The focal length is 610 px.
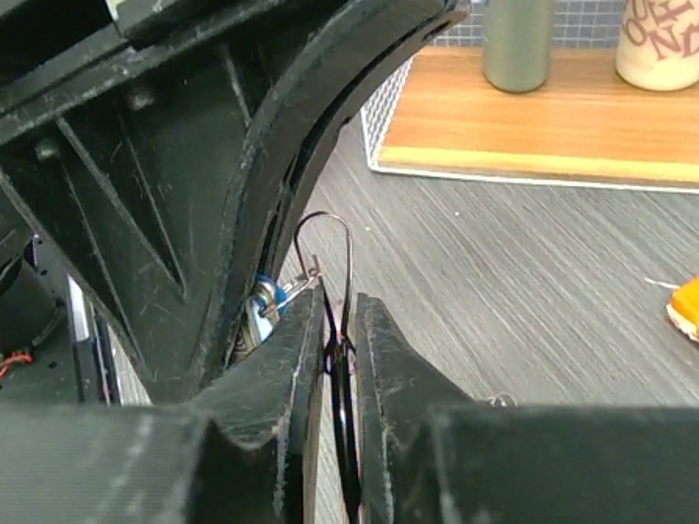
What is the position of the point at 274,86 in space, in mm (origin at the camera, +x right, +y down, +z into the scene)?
(-14, -33, 114)

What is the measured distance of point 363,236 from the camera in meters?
0.491

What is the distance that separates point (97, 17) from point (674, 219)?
1.460ft

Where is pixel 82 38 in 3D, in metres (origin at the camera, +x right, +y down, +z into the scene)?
(-0.056, -0.046, 0.125)

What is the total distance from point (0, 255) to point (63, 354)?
0.094m

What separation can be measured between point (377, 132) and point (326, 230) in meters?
0.105

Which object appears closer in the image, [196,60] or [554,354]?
[196,60]

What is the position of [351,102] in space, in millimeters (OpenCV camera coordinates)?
(0, -35, 132)

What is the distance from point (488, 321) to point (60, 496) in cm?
40.6

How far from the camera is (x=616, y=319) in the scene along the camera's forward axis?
1.335 feet

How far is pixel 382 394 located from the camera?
3.38 inches

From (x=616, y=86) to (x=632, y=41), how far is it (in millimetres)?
44

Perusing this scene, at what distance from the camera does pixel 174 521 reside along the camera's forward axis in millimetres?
36

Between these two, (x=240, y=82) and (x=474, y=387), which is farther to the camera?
(x=474, y=387)

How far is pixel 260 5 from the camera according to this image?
98mm

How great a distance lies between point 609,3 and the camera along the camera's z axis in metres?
0.564

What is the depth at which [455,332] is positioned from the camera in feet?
1.379

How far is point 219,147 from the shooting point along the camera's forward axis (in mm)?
125

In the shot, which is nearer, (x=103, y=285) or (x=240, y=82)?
(x=240, y=82)

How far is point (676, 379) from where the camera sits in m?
0.374

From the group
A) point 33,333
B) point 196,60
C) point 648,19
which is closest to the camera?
point 196,60

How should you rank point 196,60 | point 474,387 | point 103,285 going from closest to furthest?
point 196,60 → point 103,285 → point 474,387

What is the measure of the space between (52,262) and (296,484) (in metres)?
0.495
